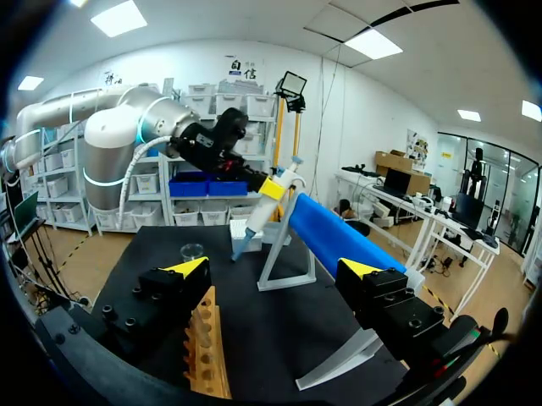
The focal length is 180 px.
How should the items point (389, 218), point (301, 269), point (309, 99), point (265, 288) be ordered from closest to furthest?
point (265, 288)
point (301, 269)
point (309, 99)
point (389, 218)

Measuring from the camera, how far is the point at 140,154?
194 millimetres

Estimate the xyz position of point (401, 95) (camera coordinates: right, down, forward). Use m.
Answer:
(2.797, -2.273, 2.691)

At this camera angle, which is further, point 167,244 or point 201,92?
point 201,92

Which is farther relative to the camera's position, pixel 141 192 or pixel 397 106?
pixel 397 106

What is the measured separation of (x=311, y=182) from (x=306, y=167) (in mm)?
257

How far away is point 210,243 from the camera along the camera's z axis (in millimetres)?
616

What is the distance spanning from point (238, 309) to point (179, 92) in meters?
2.374

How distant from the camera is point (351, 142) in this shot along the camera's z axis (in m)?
2.704

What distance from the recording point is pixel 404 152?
10.068ft

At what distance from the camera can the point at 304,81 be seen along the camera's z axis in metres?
1.526

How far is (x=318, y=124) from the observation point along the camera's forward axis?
243.5 cm

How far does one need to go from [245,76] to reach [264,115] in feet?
2.709

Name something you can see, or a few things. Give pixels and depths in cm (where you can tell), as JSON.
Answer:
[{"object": "tip box", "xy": [241, 227]}, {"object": "pipette", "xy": [258, 212], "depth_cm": 30.1}, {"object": "wooden tube rack", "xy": [203, 355]}]

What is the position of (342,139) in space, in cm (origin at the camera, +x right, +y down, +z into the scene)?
(109.6, -94.4, 264.3)

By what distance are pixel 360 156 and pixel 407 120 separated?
6.080 feet

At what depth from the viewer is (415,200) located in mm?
1298

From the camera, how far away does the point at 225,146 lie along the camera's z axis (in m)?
0.266
